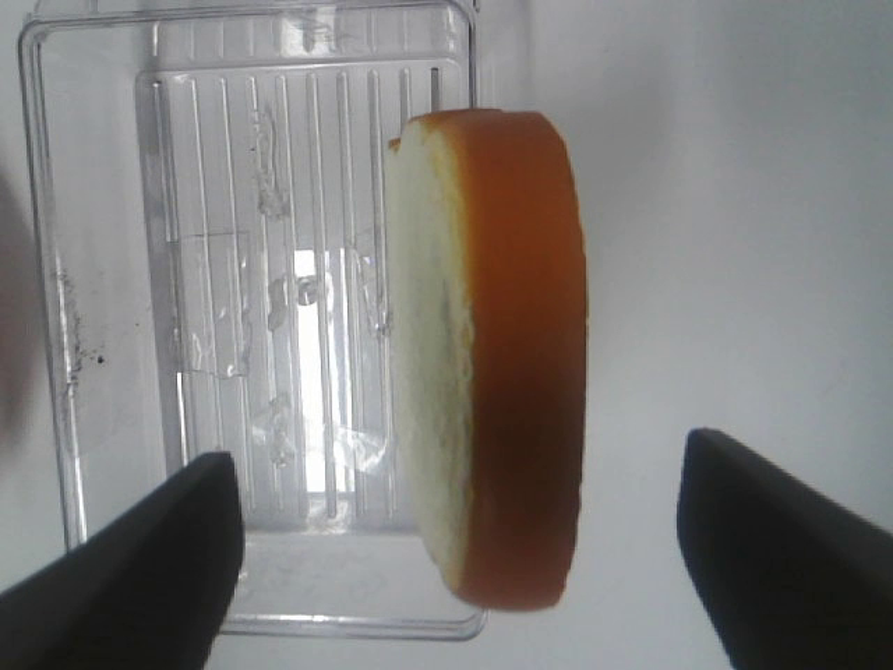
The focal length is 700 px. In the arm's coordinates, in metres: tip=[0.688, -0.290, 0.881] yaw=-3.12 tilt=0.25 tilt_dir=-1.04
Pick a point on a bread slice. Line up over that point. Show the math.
Bread slice: at (484, 237)
Where the gripper would land: (449, 486)
Error right in the image: about 0.005 m
Error up in the image: about 0.044 m
Image right, in the arm's axes = (cos(yaw), sin(yaw)) = (cos(-3.12), sin(-3.12)) = (-1.000, -0.022)
Image up, in the arm's axes = (-sin(yaw), cos(yaw)) = (0.022, -1.000)
Move = error right * image right + error up * image up = 0.005 * (-1.000, -0.022) + 0.044 * (0.022, -1.000) = (-0.004, -0.044) m
Goal = tip + move = (0.688, -0.290) + (-0.004, -0.044) = (0.684, -0.334) m
Distance to move = sqrt((-0.004)^2 + (-0.044)^2) = 0.044 m
Lined up before moving (within 0.02 m)? 0.044 >= 0.02, so no
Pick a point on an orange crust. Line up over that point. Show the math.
Orange crust: at (525, 257)
Where the gripper would land: (449, 486)
Error right in the image: about 0.012 m
Error up in the image: about 0.041 m
Image right, in the arm's axes = (cos(yaw), sin(yaw)) = (cos(-3.12), sin(-3.12)) = (-1.000, -0.022)
Image up, in the arm's axes = (-sin(yaw), cos(yaw)) = (0.022, -1.000)
Move = error right * image right + error up * image up = 0.012 * (-1.000, -0.022) + 0.041 * (0.022, -1.000) = (-0.011, -0.041) m
Goal = tip + move = (0.688, -0.290) + (-0.011, -0.041) = (0.677, -0.331) m
Distance to move = sqrt((-0.011)^2 + (-0.041)^2) = 0.042 m
Lined up before moving (within 0.02 m)? 0.042 >= 0.02, so no
